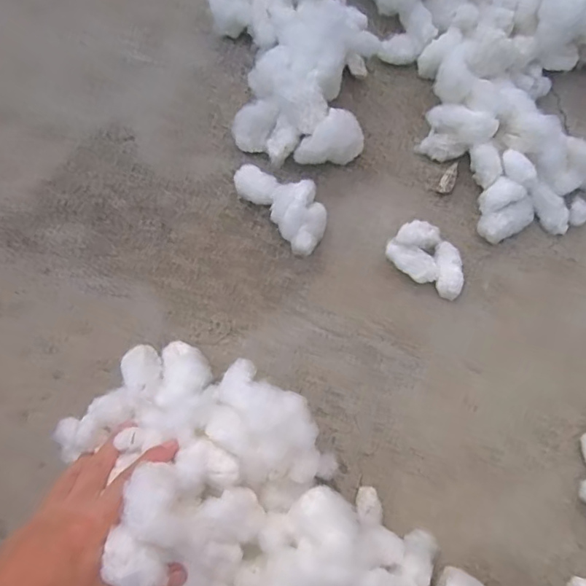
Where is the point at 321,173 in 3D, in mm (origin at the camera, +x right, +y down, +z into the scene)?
(30, -127, 553)

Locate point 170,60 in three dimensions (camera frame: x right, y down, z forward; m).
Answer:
(-0.139, -0.265, 0.597)

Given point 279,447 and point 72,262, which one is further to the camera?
point 72,262

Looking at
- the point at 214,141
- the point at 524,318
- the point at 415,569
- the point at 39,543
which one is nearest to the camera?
the point at 39,543

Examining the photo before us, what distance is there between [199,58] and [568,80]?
0.42 m

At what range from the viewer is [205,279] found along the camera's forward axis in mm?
526

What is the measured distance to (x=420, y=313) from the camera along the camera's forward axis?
20.15 inches

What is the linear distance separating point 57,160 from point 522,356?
519 mm

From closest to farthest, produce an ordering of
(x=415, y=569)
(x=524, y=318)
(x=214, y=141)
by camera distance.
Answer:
(x=415, y=569)
(x=524, y=318)
(x=214, y=141)

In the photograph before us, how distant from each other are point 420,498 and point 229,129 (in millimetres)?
412

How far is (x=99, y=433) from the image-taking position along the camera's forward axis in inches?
17.42

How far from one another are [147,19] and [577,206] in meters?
0.52

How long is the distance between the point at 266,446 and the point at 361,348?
0.469ft

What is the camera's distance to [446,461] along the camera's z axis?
0.48 meters

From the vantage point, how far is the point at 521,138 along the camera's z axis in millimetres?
519

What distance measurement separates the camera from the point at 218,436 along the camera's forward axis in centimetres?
41.9

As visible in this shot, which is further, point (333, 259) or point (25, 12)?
point (25, 12)

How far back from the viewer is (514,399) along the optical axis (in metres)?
0.49

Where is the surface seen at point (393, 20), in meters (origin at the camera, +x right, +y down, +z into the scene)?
(0.117, -0.318, 0.611)

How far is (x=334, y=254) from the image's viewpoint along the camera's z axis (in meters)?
0.53

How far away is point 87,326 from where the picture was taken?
20.11 inches

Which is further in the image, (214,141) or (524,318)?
(214,141)

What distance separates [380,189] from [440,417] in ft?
0.79
